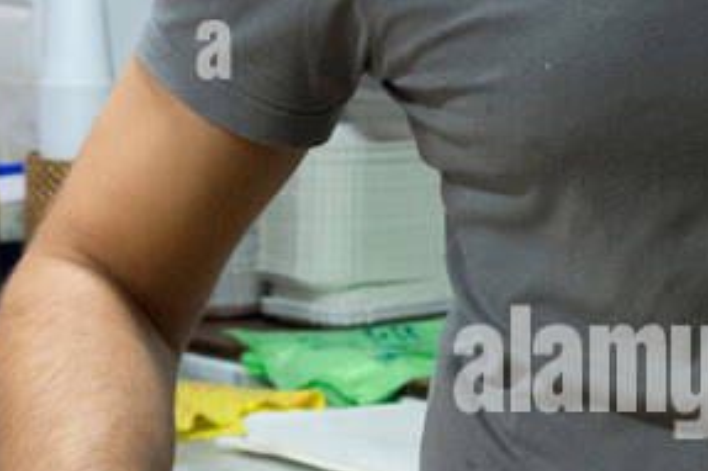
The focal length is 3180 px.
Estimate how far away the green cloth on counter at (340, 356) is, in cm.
348.0
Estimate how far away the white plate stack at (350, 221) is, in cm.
368.9
